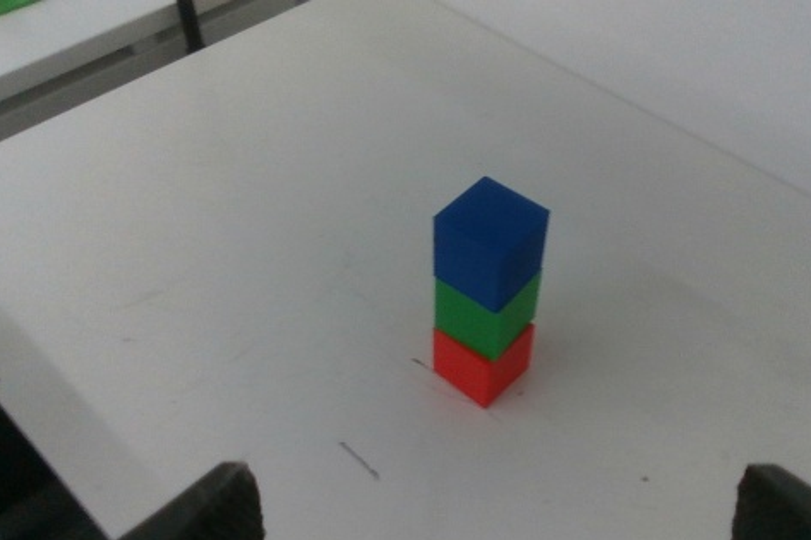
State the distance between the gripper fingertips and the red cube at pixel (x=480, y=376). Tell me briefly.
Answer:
Close to 40.6 centimeters.
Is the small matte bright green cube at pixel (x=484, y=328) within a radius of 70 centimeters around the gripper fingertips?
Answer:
yes
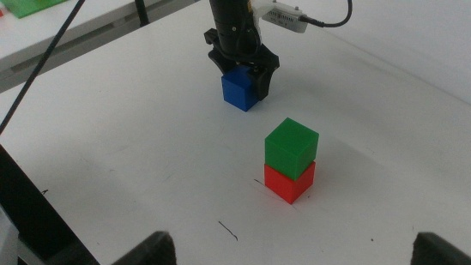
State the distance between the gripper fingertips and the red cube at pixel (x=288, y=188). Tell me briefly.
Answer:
Close to 40.6 centimeters.
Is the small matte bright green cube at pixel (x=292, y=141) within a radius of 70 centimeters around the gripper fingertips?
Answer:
yes
